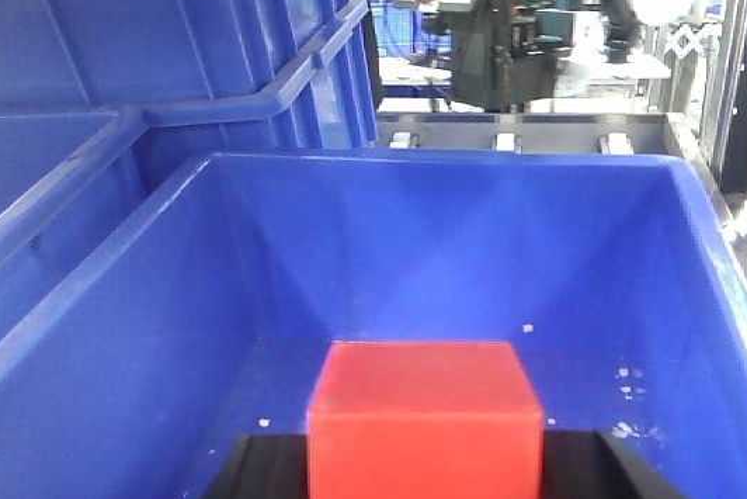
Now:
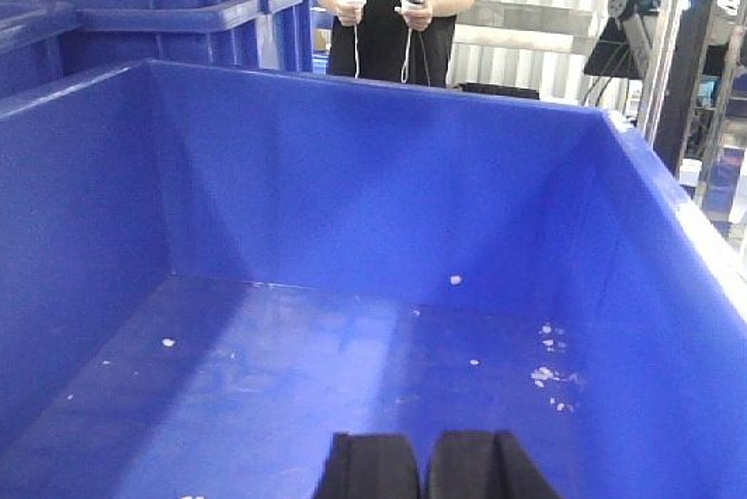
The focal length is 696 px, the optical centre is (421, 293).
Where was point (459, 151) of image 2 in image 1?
[522, 211]
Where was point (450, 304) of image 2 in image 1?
[524, 350]
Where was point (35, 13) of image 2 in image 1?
[109, 127]
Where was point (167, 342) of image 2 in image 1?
[263, 422]
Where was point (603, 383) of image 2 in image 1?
[680, 467]
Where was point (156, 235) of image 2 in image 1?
[240, 310]
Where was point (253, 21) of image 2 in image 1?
[308, 83]
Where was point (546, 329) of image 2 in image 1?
[623, 372]
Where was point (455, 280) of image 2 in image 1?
[528, 328]
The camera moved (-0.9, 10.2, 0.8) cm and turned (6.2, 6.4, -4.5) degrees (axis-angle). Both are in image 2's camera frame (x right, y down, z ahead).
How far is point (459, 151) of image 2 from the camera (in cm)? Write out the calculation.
Same point in image 1: (522, 211)
Lens distortion: small
With the camera's turn undone = (522, 211) rotated by (-6.2, -6.4, 4.5) degrees = (446, 292)
Shift in y = 292 - 151 = 141 px
Pixels from centre = 292 - 293 = -1 px
Depth = (focal length * move down - pixels from centre * move ahead) / shift = (696 * 10.2 - (-1) * 0.8) / 141 = (7099.2 - (-0.8)) / 141 = 7100 / 141 = 50.4 cm
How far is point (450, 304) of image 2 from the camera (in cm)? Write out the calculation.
Same point in image 1: (524, 350)
Lens distortion: small
With the camera's turn undone = (524, 350) rotated by (-6.2, -6.4, 4.5) degrees = (439, 431)
Shift in y = 431 - 304 = 127 px
Pixels from centre = 431 - 293 = 138 px
Depth = (focal length * move down - pixels from centre * move ahead) / shift = (696 * 10.2 - 138 * 0.8) / 127 = (7099.2 - 110.4) / 127 = 6988.8 / 127 = 55.0 cm
